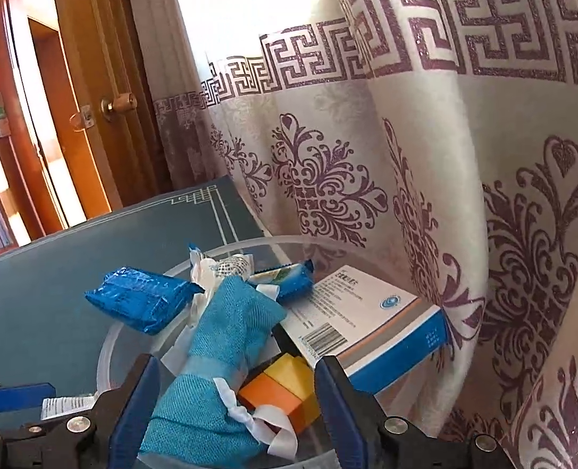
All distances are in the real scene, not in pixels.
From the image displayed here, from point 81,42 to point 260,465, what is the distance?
86.0 cm

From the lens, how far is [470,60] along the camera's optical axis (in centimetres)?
11.2

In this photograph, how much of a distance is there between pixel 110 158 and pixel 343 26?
2.166 ft

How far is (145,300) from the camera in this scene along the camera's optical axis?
0.680ft

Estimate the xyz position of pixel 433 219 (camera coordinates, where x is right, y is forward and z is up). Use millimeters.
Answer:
(57, 119, 7)

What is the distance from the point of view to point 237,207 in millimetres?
483

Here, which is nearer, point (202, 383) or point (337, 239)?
point (202, 383)

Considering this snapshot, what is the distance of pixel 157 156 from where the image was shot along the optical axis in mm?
948

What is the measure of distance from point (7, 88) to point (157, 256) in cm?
151.4

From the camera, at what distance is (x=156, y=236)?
439mm

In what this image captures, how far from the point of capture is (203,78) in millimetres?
535

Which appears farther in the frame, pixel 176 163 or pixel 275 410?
pixel 176 163

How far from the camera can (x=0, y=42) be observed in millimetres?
901

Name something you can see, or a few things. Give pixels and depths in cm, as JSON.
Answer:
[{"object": "blue foil wrapped packet", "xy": [142, 295], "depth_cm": 21.0}, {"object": "rolled teal woven cloth pouch", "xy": [219, 372], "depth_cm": 15.0}, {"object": "barcode", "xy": [324, 340], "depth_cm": 15.2}]

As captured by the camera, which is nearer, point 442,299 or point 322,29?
point 442,299

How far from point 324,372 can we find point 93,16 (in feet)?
3.13

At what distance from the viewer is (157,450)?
115mm

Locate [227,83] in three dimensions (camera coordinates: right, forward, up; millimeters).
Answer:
(-63, 340, 173)
